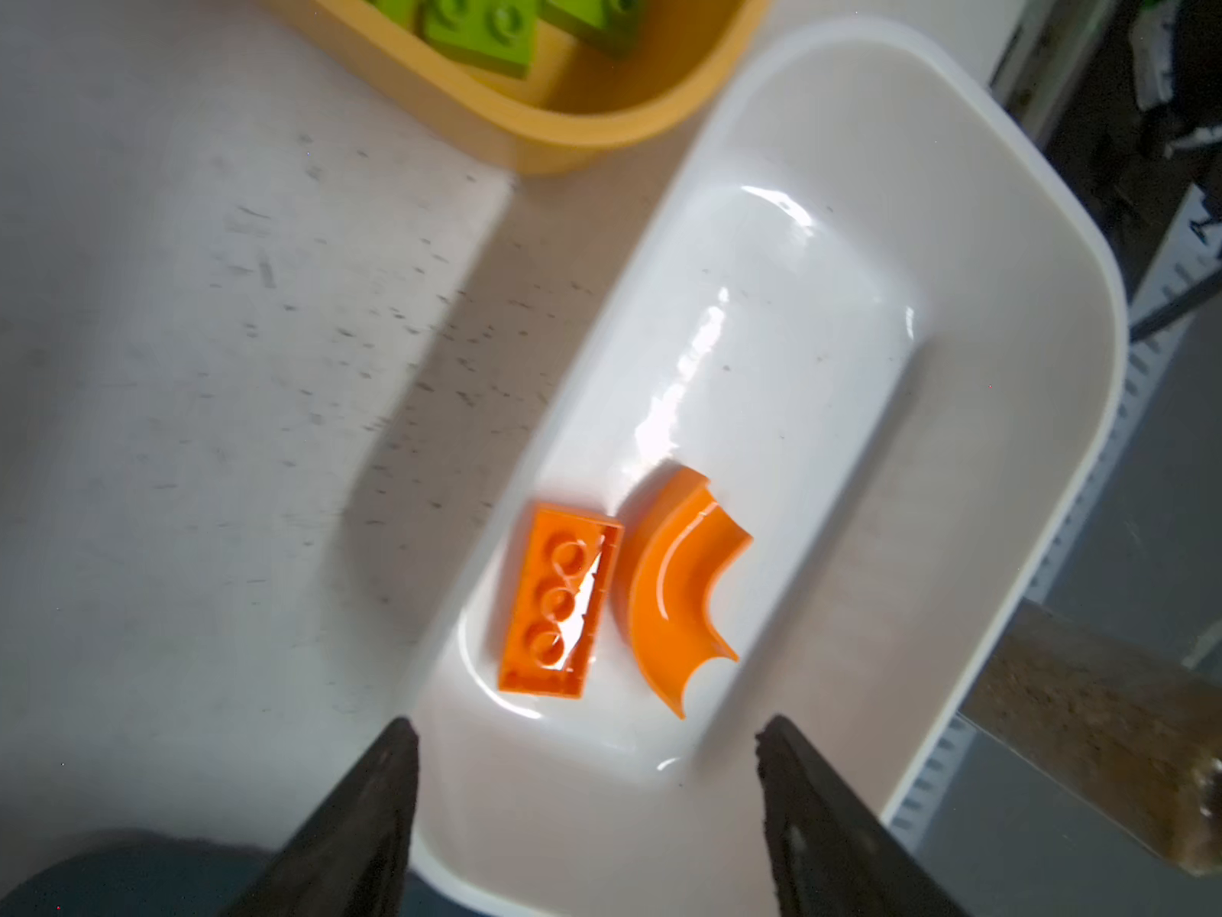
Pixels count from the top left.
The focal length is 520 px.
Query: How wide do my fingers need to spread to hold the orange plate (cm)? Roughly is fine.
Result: 3 cm
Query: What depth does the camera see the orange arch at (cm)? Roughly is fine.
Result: 20 cm
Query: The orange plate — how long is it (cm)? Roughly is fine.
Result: 7 cm
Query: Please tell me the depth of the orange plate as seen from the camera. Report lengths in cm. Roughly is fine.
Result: 19 cm
